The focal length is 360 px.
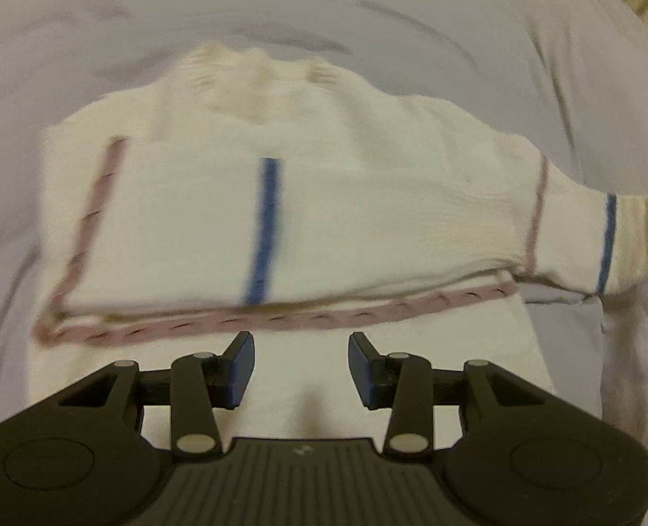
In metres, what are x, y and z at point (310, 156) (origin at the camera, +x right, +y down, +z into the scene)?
(-0.011, -0.090, 0.298)

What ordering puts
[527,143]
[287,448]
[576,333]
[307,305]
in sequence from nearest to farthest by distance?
[287,448], [307,305], [576,333], [527,143]

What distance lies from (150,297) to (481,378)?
0.202 meters

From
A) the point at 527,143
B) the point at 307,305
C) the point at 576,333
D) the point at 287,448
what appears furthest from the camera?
the point at 527,143

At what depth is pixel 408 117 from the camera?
1.104 ft

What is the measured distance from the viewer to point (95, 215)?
0.232 m

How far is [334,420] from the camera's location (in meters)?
0.221

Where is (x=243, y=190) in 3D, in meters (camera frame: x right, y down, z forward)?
(-0.061, -0.055, 0.271)

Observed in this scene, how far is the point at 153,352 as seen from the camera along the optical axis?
20.7 cm

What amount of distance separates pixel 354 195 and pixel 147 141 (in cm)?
17.9

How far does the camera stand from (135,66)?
27.6cm

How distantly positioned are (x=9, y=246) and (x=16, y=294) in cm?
4.2

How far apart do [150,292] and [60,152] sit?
15.8 centimetres

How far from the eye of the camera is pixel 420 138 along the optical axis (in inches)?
13.08

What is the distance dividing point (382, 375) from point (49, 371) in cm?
22.1

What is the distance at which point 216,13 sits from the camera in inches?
12.57

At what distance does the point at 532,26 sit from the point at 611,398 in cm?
58.6

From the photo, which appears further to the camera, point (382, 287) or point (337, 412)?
point (382, 287)

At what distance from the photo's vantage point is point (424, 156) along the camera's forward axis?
0.327 m

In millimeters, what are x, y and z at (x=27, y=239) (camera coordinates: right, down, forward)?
(-230, -17, 213)

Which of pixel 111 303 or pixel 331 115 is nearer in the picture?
pixel 111 303

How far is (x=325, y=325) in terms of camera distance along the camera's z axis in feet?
0.812

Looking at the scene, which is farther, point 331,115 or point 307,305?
point 331,115
